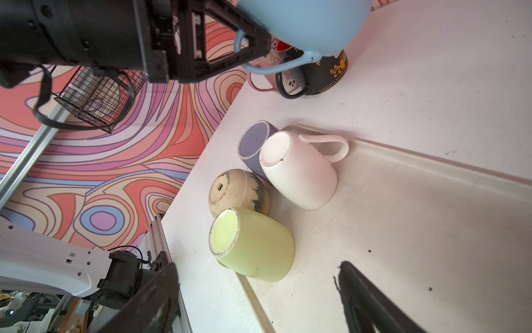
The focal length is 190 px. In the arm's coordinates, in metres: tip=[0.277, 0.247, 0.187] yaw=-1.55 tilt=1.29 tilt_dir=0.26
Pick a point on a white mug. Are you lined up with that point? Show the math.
White mug: pixel (300, 171)
Where the gripper would land, going straight down: (359, 308)
Error right in the picture ≈ -0.001 m
Error up in the picture ≈ 0.123 m
Picture right, in the arm's axes = (cos(yaw), sin(yaw)) = (cos(-1.55), sin(-1.55)) = (0.021, -1.000)
Picture up, in the arm's axes = (-sin(yaw), cos(yaw)) = (1.000, 0.021)
Move = error right × picture right + error up × picture up = -0.001 × (0.021, -1.000) + 0.123 × (1.000, 0.021) = (0.123, 0.004) m
Target = tip + move = (0.277, 0.247) + (0.123, 0.004) = (0.400, 0.251) m
Distance to move = √(0.123² + 0.004²) = 0.123 m
Lined up (within 0.02 m)? 0.123 ≥ 0.02, so no
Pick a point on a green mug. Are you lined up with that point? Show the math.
Green mug: pixel (252, 245)
Where the gripper would land, going straight down: (359, 308)
Error right in the picture ≈ -0.079 m
Error up in the picture ≈ 0.058 m
Picture right, in the arm's axes = (cos(yaw), sin(yaw)) = (cos(-1.55), sin(-1.55)) = (0.021, -1.000)
Picture up, in the arm's axes = (-sin(yaw), cos(yaw)) = (1.000, 0.021)
Move = error right × picture right + error up × picture up = -0.079 × (0.021, -1.000) + 0.058 × (1.000, 0.021) = (0.056, 0.080) m
Target = tip + move = (0.277, 0.247) + (0.056, 0.080) = (0.333, 0.327) m
Distance to move = √(0.056² + 0.080²) = 0.098 m
Lined up (within 0.02 m)? 0.098 ≥ 0.02, so no
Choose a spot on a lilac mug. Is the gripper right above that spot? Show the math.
Lilac mug: pixel (255, 135)
Where the gripper would land, going straight down: (359, 308)
Error right in the picture ≈ -0.061 m
Error up in the picture ≈ 0.225 m
Picture right, in the arm's axes = (cos(yaw), sin(yaw)) = (cos(-1.55), sin(-1.55)) = (0.021, -1.000)
Picture up, in the arm's axes = (-sin(yaw), cos(yaw)) = (1.000, 0.021)
Move = error right × picture right + error up × picture up = -0.061 × (0.021, -1.000) + 0.225 × (1.000, 0.021) = (0.224, 0.066) m
Target = tip + move = (0.277, 0.247) + (0.224, 0.066) = (0.501, 0.313) m
Distance to move = √(0.224² + 0.066²) = 0.234 m
Lined up (within 0.02 m)? 0.234 ≥ 0.02, so no
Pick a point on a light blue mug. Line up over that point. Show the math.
Light blue mug: pixel (318, 25)
Where the gripper would land, going straight down: (359, 308)
Error right in the picture ≈ 0.082 m, ignoring height (the point only appears left of the landing spot because of the viewpoint)
Error up in the picture ≈ 0.162 m
Picture right, in the arm's axes = (cos(yaw), sin(yaw)) = (cos(-1.55), sin(-1.55)) = (0.021, -1.000)
Picture up, in the arm's axes = (-sin(yaw), cos(yaw)) = (1.000, 0.021)
Move = error right × picture right + error up × picture up = 0.082 × (0.021, -1.000) + 0.162 × (1.000, 0.021) = (0.164, -0.079) m
Target = tip + move = (0.277, 0.247) + (0.164, -0.079) = (0.441, 0.168) m
Distance to move = √(0.164² + (-0.079)²) = 0.182 m
Lined up already (within 0.02 m)? 0.182 ≥ 0.02, so no
